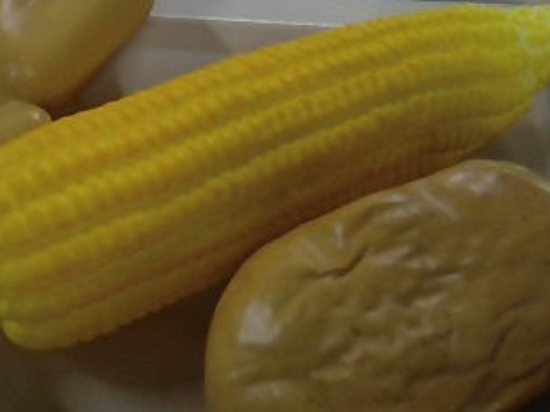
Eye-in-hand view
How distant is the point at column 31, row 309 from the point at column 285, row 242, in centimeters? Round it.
6 cm.
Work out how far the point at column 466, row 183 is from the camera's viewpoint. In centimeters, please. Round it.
19 cm.
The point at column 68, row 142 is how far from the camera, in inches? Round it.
7 in.
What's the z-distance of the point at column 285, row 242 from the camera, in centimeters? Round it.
19 cm.
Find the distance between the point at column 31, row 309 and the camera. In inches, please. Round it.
7 in.
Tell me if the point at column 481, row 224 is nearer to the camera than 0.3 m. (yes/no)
Yes.
